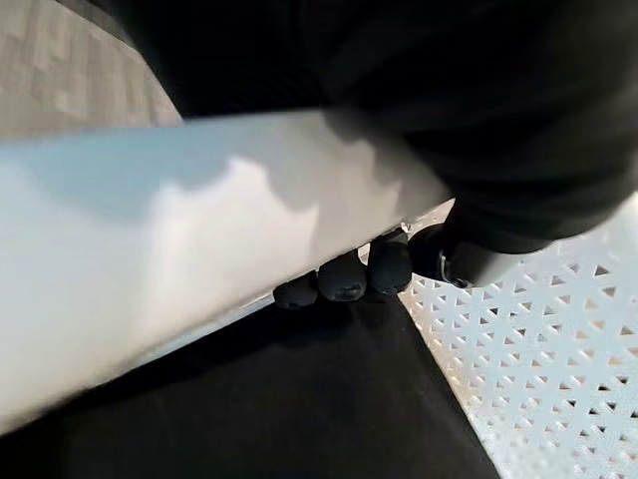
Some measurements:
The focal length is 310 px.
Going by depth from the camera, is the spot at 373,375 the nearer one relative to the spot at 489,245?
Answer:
No.
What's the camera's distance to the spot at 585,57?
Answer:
4.2cm.
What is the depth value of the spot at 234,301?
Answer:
7.1cm.
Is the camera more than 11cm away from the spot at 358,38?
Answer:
No.
